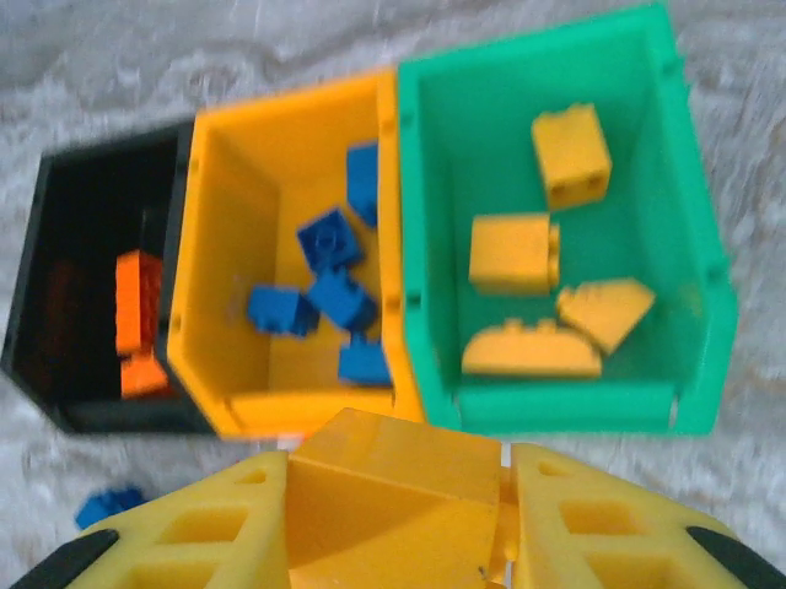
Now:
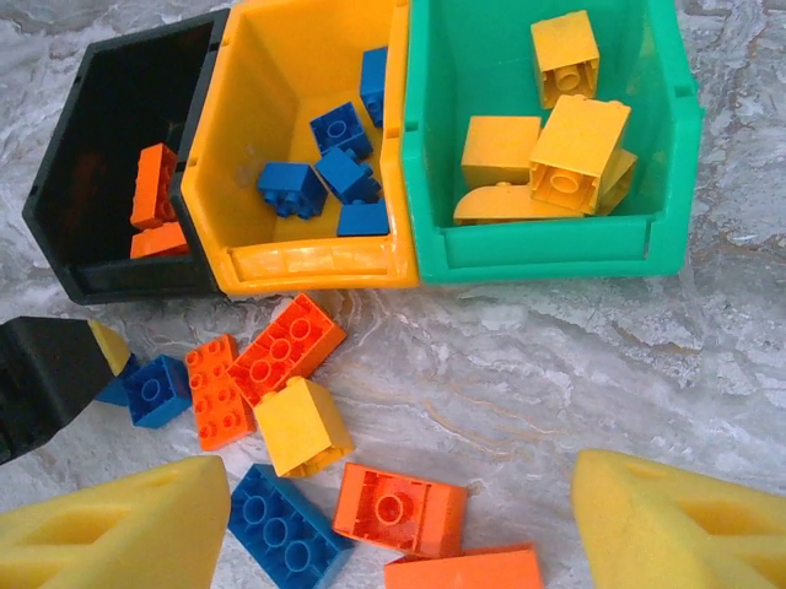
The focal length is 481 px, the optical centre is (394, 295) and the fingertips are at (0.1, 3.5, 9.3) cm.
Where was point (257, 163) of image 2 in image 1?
[244, 286]
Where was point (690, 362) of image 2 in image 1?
[719, 512]
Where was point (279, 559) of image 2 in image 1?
out of view
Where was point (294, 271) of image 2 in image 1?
[296, 419]
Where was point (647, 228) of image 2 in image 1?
[674, 398]
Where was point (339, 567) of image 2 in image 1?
out of view
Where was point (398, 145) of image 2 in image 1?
[400, 321]
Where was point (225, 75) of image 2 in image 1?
[199, 209]
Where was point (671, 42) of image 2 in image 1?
[697, 201]
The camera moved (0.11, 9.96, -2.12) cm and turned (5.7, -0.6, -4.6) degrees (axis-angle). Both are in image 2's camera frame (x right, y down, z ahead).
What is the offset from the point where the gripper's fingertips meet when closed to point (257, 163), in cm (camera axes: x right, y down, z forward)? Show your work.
In image 1: (244, 286)
Lens distortion: small
Corrected for the turn = (244, 286) rotated by (-5.7, 0.6, 4.6) degrees = (249, 322)
Parallax in y = 322 − 163 = 159 px
Pixels from centre = 322 − 295 = 27 px
Depth = (focal length × move down − pixels from centre × move ahead) ÷ parallax = (481 × 9.96 − 27 × (-2.12)) ÷ 159 = (4790.76 − (-57.24)) ÷ 159 = 4848 ÷ 159 = 30.5 cm
Right of the camera = (x − centre x) × depth ÷ focal length = (257 − 394) × 30.5 ÷ 481 = -8.7 cm
Down from the camera = (y − centre y) × depth ÷ focal length = (163 − 295) × 30.5 ÷ 481 = -8.4 cm
From the fingertips = (right, down, depth) − fingertips = (-8.7, -8.4, 30.5) − (0.1, 3.5, 9.3) = (-8.8, -11.9, 21.2) cm
Is that point where the fingertips would close? no
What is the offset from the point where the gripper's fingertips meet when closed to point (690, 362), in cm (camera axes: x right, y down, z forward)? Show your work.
In image 1: (719, 512)
Lens distortion: small
Corrected for the turn = (719, 512) rotated by (-5.7, 0.6, 4.6) degrees = (723, 602)
Parallax in y = 602 − 362 = 240 px
Pixels from centre = 602 − 295 = 307 px
Depth = (focal length × move down − pixels from centre × move ahead) ÷ parallax = (481 × 9.96 − 307 × (-2.12)) ÷ 240 = (4790.76 − (-650.84)) ÷ 240 = 5441.6 ÷ 240 = 22.7 cm
Right of the camera = (x − centre x) × depth ÷ focal length = (690 − 394) × 22.7 ÷ 481 = 14.0 cm
Down from the camera = (y − centre y) × depth ÷ focal length = (362 − 295) × 22.7 ÷ 481 = 3.2 cm
From the fingertips = (right, down, depth) − fingertips = (14.0, 3.2, 22.7) − (0.1, 3.5, 9.3) = (13.9, -0.3, 13.4) cm
Is that point where the fingertips would close? no
